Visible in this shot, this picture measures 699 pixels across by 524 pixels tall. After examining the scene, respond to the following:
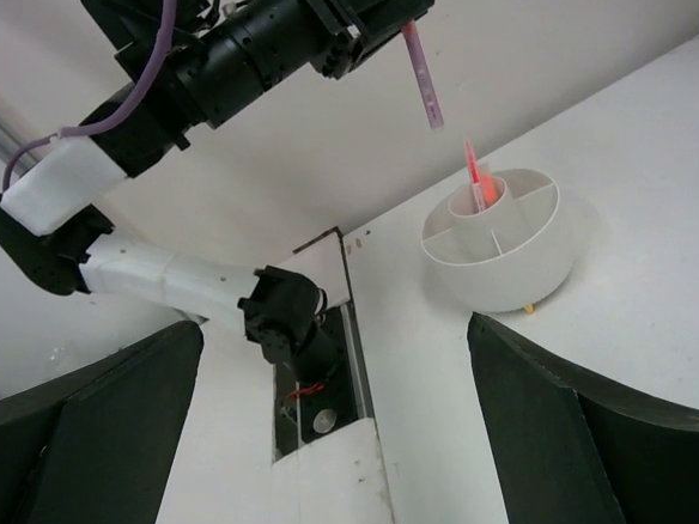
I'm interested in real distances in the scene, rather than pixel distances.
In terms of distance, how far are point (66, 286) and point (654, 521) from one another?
0.58 meters

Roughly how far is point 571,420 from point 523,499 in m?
0.04

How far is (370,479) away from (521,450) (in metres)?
0.38

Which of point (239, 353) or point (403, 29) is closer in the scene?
point (403, 29)

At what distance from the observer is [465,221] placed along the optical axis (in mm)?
469

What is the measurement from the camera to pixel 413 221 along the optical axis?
72.3 cm

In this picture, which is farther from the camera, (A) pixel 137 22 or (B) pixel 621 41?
(B) pixel 621 41

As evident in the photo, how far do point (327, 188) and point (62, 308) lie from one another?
1.771 feet

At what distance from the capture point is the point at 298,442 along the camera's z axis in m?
0.53

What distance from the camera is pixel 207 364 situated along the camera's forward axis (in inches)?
29.32

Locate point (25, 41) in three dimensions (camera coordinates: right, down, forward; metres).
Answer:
(-0.416, -0.284, 0.605)

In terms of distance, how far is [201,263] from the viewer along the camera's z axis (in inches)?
20.73

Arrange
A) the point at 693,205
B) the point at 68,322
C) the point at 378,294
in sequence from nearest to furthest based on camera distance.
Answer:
the point at 693,205
the point at 378,294
the point at 68,322

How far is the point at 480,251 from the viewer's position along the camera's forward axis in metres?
0.49

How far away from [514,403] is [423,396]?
39.3 centimetres

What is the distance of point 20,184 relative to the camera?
1.448ft

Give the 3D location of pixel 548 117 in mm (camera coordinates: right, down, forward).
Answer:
(320, -231, 755)

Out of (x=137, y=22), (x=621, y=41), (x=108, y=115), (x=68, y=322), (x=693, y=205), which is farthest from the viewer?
(x=68, y=322)

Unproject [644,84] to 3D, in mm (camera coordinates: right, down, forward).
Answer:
(418, -252, 663)

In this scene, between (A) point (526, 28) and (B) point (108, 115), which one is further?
(A) point (526, 28)

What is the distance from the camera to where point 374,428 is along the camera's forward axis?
1.595 feet

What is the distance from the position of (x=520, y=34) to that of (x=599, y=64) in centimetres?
14.1

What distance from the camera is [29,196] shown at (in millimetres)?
443
